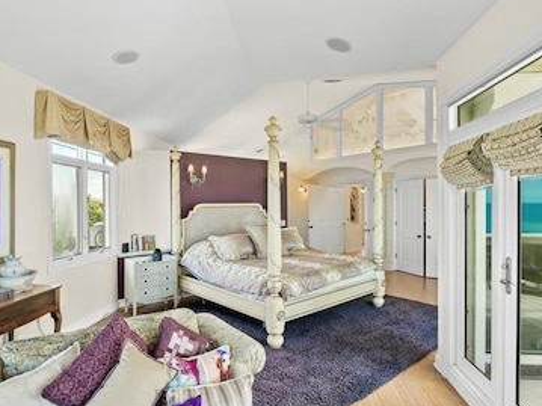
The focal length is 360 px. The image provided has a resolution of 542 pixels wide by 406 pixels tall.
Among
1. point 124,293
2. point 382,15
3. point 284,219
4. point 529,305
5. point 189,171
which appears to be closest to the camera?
point 529,305

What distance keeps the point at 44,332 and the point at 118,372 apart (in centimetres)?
224

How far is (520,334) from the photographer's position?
214cm

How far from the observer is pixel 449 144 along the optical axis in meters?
2.78

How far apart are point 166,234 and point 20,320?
110 inches

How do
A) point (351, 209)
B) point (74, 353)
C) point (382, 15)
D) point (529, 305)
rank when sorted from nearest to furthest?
point (74, 353), point (529, 305), point (382, 15), point (351, 209)

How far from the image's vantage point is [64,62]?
2957 mm

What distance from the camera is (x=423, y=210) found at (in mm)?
6578

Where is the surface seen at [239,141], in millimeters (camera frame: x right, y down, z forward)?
(-541, -1036, 6057)

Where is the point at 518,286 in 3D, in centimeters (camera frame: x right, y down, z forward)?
(140, 47, 211)

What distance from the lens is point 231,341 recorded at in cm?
193

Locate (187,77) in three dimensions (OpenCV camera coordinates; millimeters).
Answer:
(-886, -1328, 3831)

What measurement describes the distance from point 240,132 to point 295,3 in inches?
129

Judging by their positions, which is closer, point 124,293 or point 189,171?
point 124,293

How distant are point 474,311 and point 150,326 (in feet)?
7.44

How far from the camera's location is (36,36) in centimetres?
260

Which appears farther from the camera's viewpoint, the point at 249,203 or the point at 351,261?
the point at 249,203

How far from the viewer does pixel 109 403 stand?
1.39 m

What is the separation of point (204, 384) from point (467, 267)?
211 centimetres

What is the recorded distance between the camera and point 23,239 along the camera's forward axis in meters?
2.98

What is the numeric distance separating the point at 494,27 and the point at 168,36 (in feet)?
7.92

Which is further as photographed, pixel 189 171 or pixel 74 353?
pixel 189 171

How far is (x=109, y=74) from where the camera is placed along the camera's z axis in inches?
131
